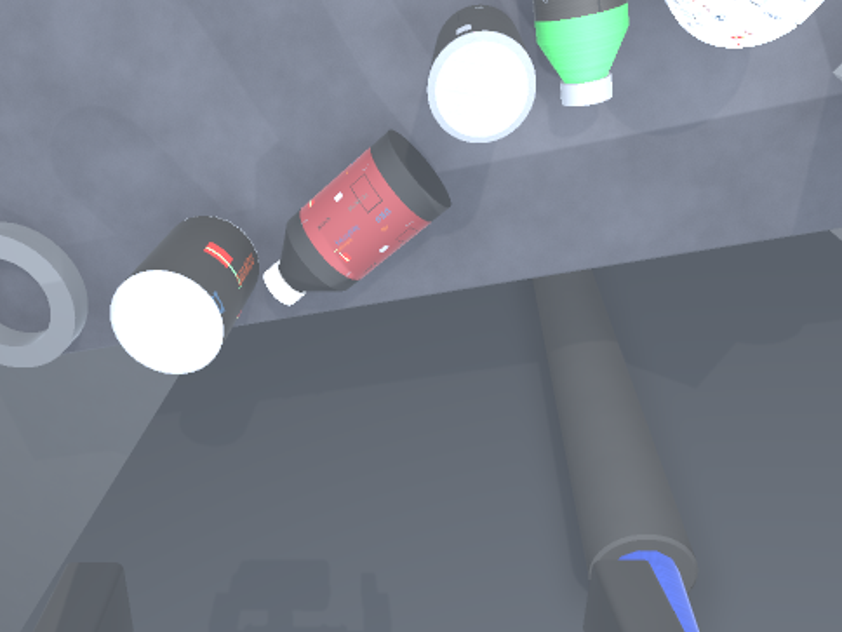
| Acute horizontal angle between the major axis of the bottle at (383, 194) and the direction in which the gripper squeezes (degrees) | 42 |
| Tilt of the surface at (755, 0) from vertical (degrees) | 8 |
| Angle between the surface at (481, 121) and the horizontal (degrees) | 0 |
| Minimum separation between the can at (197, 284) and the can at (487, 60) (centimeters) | 18 |
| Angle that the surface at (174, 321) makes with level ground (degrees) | 0 |
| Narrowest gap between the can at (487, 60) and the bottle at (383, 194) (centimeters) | 4 |
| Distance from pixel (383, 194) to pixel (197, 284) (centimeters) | 13 |
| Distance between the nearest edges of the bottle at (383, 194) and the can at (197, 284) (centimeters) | 1 |
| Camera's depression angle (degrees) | 64 |
